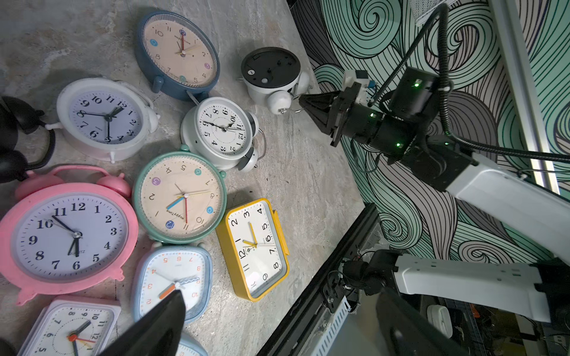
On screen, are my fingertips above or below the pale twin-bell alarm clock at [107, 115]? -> below
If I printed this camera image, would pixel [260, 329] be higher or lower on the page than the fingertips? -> lower
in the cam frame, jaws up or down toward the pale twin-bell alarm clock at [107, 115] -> up
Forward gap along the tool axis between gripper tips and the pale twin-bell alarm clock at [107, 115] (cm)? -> 19.6 cm
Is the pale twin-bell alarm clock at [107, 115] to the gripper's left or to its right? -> left
